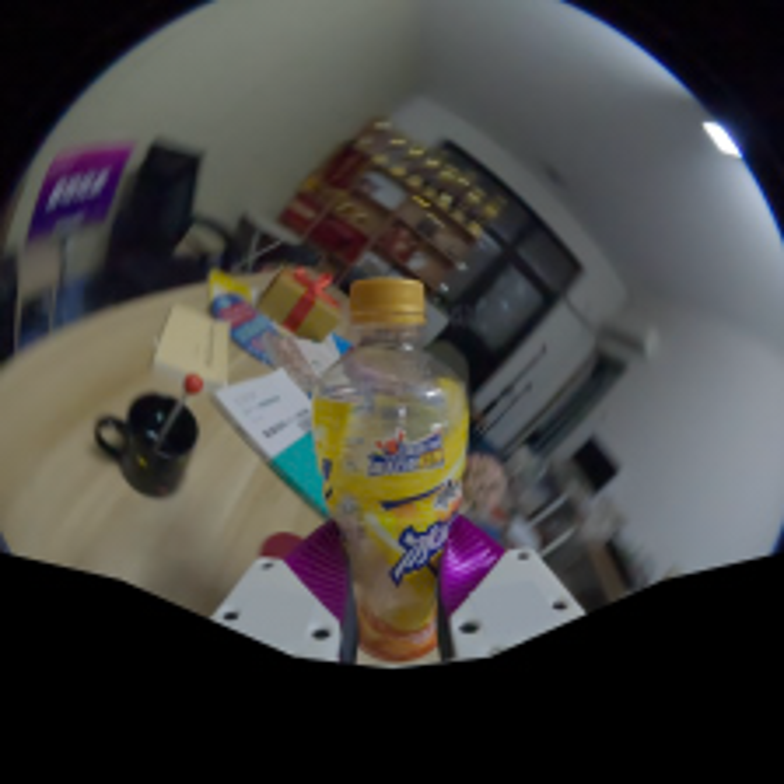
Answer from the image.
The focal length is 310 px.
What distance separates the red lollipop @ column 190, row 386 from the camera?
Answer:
Approx. 10.7 inches
